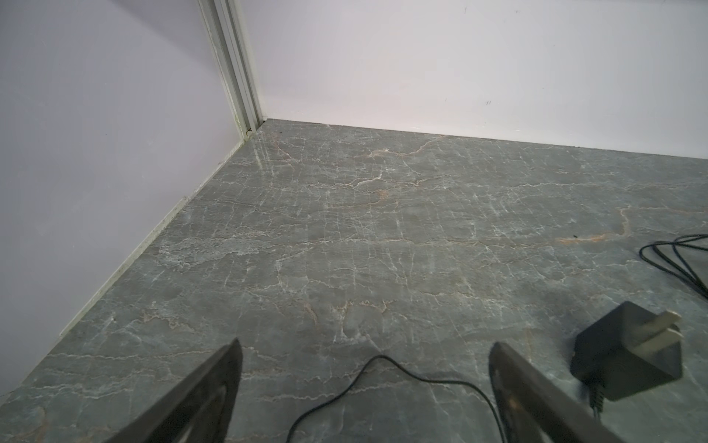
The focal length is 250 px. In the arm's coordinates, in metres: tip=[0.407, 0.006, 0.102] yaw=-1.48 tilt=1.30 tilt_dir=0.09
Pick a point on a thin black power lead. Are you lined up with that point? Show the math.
Thin black power lead: pixel (426, 380)
Going straight down, the gripper lands at: (355, 421)
Offset right in the picture: about 0.048 m
Offset up in the picture: about 0.020 m
Picture right, in the arm's axes = (cos(yaw), sin(yaw)) = (cos(-1.48), sin(-1.48)) = (0.091, -0.996)
Picture up, in the arm's axes = (-sin(yaw), cos(yaw)) = (0.996, 0.091)
Move = offset right * picture right + offset up * picture up = 0.048 * (0.091, -0.996) + 0.020 * (0.996, 0.091) = (0.024, -0.046) m
Target = tip + move = (0.407, 0.006) + (0.024, -0.046) = (0.431, -0.040) m
Length of the move = sqrt(0.024^2 + (-0.046)^2) = 0.052 m
Lined up (within 0.02 m)? 0.052 >= 0.02, so no
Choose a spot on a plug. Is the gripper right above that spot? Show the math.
Plug: pixel (625, 360)
Going straight down, the gripper lands at: (355, 421)
Offset right in the picture: about 0.152 m
Offset up in the picture: about 0.016 m
Picture right, in the arm's axes = (cos(yaw), sin(yaw)) = (cos(-1.48), sin(-1.48)) = (0.091, -0.996)
Picture up, in the arm's axes = (-sin(yaw), cos(yaw)) = (0.996, 0.091)
Move = offset right * picture right + offset up * picture up = 0.152 * (0.091, -0.996) + 0.016 * (0.996, 0.091) = (0.030, -0.150) m
Target = tip + move = (0.407, 0.006) + (0.030, -0.150) = (0.437, -0.144) m
Length of the move = sqrt(0.030^2 + (-0.150)^2) = 0.153 m
Lined up (within 0.02 m)? 0.153 >= 0.02, so no
